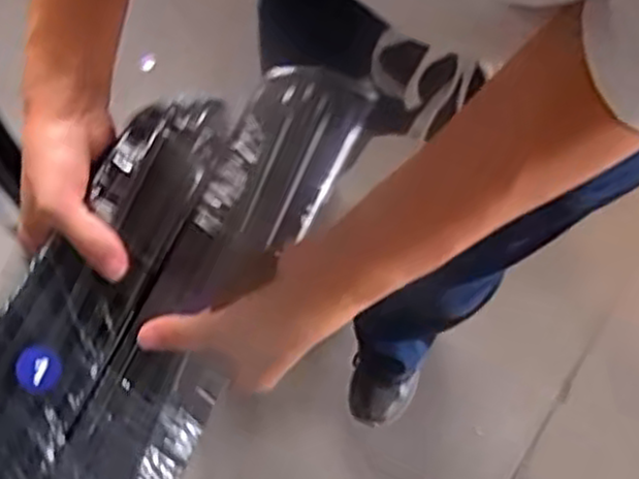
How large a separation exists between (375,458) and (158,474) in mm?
978

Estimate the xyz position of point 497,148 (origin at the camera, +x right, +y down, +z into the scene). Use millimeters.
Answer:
(82, -43, 391)

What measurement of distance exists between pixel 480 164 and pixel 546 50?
60mm

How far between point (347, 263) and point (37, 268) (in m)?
0.17

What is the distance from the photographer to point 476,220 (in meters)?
0.39

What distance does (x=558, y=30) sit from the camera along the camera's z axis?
0.39m

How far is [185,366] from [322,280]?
3.64 inches

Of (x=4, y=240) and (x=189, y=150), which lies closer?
(x=189, y=150)

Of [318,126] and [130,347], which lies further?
[318,126]

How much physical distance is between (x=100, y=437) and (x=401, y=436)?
1003mm

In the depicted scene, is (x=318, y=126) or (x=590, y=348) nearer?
(x=318, y=126)

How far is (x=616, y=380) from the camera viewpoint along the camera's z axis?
141.3 centimetres

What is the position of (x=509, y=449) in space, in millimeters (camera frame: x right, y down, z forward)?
(316, 362, 1357)

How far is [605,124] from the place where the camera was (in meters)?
0.38

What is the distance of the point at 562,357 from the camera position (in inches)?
54.45

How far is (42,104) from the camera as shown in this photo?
0.40 meters

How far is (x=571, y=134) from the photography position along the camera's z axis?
0.38 m

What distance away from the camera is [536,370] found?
1.38m

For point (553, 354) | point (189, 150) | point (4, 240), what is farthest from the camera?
point (553, 354)

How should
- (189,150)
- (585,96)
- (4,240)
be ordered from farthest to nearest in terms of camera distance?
(4,240) → (189,150) → (585,96)

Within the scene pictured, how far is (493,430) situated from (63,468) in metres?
1.08

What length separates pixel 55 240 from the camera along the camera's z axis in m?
0.41

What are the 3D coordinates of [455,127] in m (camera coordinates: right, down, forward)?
(0.065, -0.055, 0.403)
